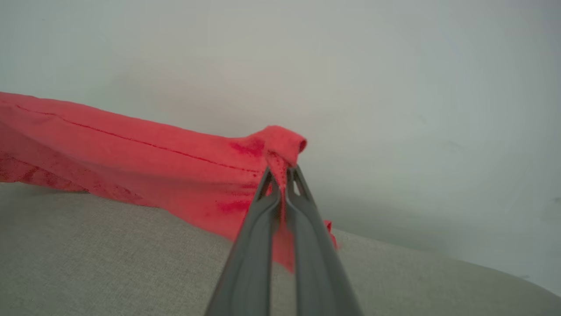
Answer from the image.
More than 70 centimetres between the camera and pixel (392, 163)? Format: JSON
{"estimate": false}
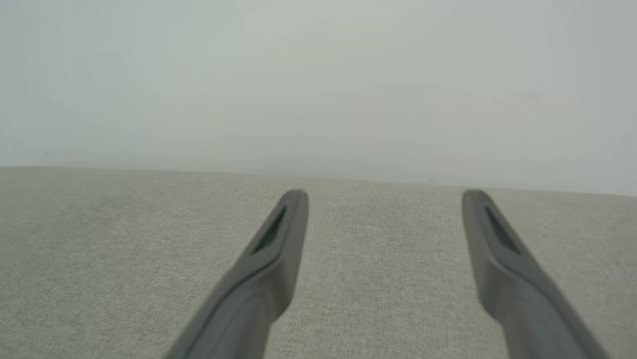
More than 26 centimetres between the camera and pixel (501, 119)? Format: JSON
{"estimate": true}
